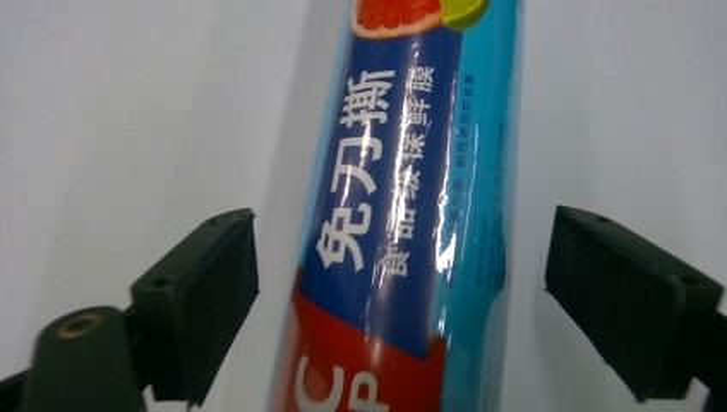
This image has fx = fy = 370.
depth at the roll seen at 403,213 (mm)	83
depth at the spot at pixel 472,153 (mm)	86
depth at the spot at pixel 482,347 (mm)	81
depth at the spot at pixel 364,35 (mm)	82
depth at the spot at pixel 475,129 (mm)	87
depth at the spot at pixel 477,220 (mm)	84
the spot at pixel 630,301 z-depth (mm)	71
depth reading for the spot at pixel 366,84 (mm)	84
